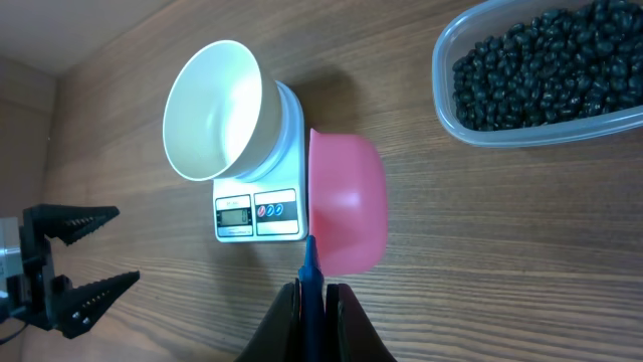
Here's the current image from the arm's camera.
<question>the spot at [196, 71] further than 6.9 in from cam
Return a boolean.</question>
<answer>True</answer>
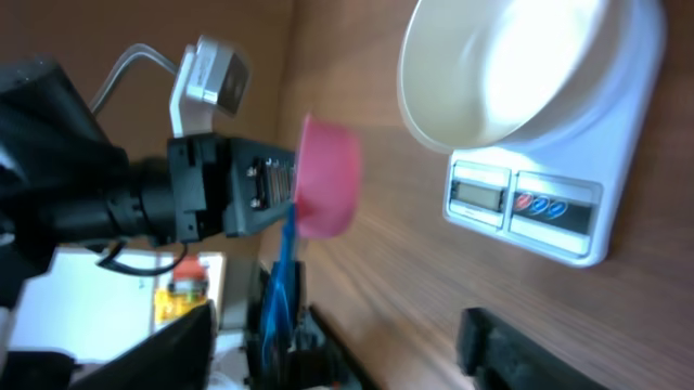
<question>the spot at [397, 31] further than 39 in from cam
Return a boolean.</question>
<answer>False</answer>
